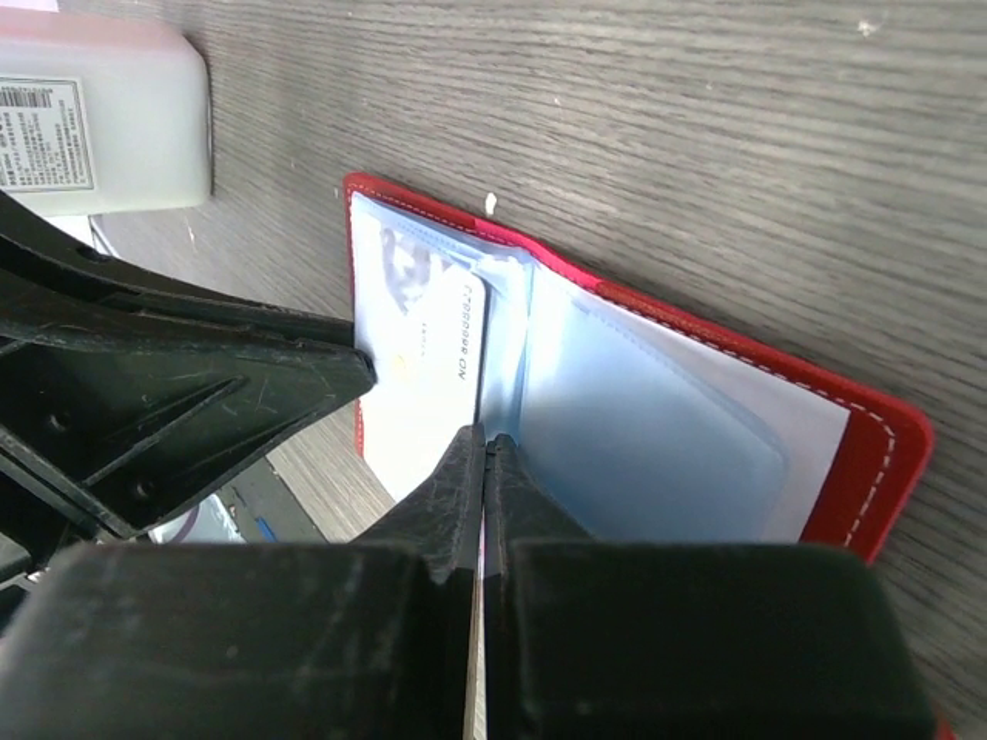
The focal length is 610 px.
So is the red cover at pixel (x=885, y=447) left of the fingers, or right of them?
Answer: Right.
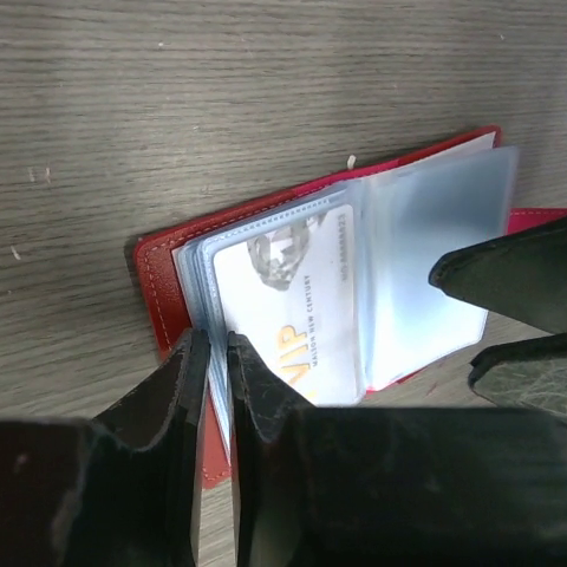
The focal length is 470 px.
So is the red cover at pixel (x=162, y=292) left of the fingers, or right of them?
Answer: Left.
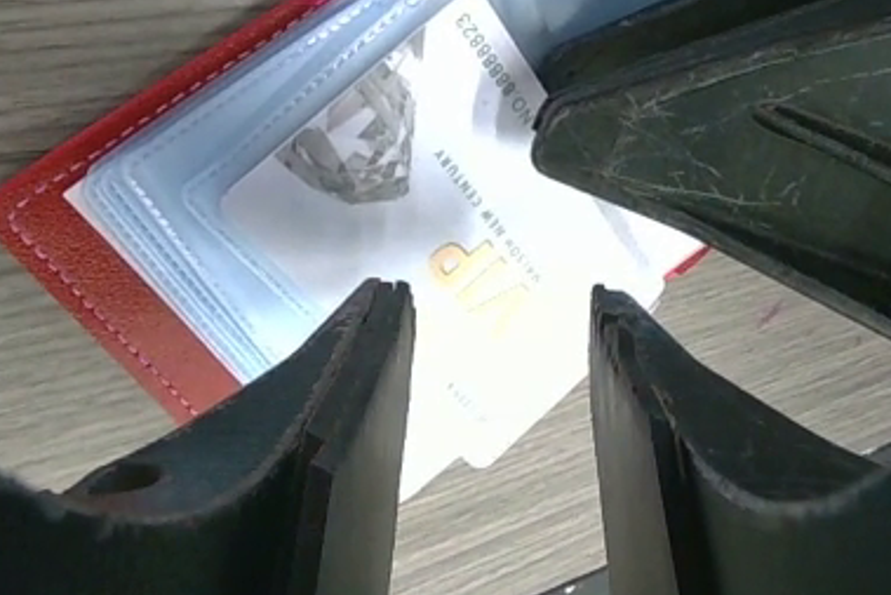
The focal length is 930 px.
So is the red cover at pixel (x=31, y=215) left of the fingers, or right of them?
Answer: Left.
